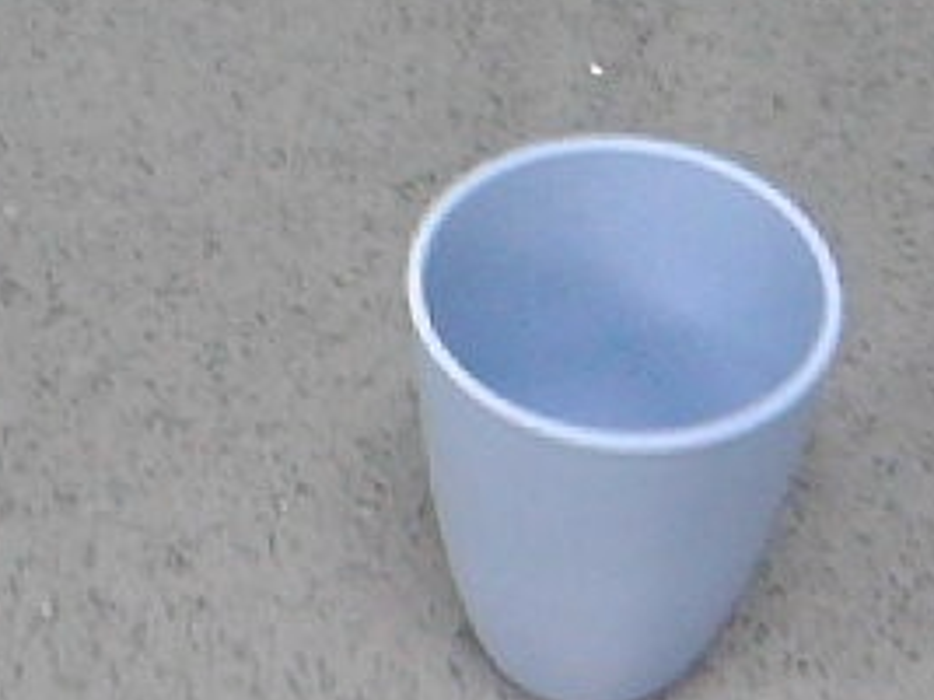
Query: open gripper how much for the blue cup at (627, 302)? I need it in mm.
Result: 70 mm.
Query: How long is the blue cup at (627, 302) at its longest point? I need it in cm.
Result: 11.4 cm.
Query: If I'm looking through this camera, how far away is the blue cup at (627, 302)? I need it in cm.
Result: 35.6 cm.
